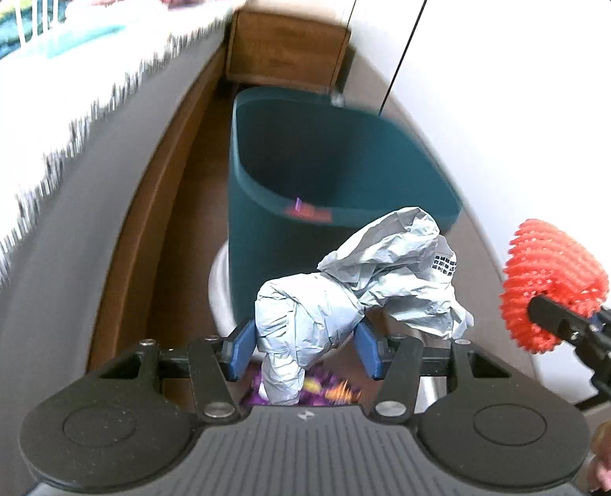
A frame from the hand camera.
A straight line from the surface at (476, 32) to the surface at (289, 145) would be 44.5cm long.
The surface at (383, 106) lies at a distance from the surface at (294, 316) of about 84.9cm.
For the surface at (294, 316) versus the surface at (207, 384), the deeper object is the surface at (294, 316).
The surface at (289, 145) sits 35.3cm from the camera.
From the lens, the surface at (459, 74) is about 45.4cm away.
Of the surface at (383, 106) and the surface at (476, 32), the one nearer the lens is the surface at (476, 32).
